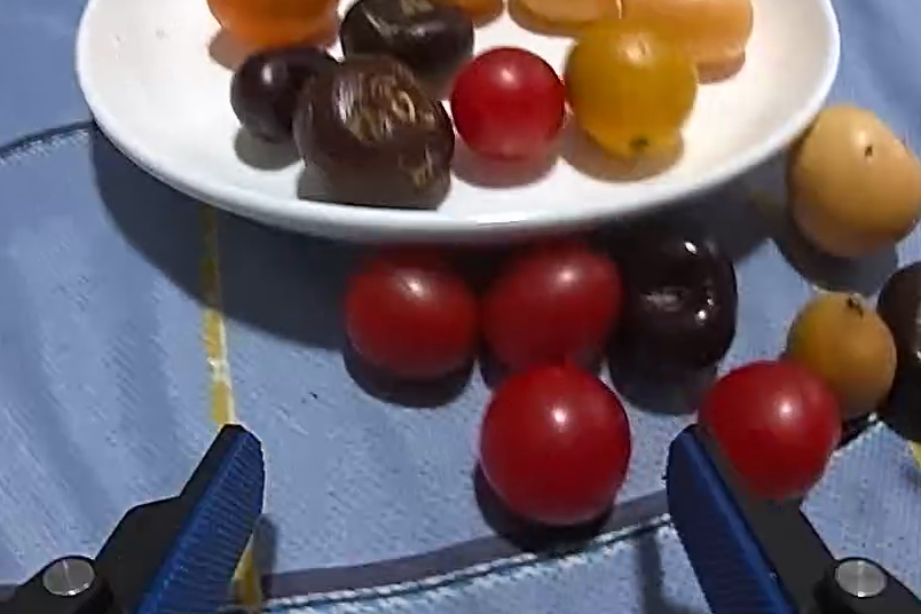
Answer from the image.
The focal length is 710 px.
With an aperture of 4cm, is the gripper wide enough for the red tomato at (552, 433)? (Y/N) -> Y
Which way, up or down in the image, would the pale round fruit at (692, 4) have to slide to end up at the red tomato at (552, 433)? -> down
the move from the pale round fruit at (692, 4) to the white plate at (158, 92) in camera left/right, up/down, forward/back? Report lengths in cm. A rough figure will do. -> 17cm to the left, 3cm down and 0cm forward
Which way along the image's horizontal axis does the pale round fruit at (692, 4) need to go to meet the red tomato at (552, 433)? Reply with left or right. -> left
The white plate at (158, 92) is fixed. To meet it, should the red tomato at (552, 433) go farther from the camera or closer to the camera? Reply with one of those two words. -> farther
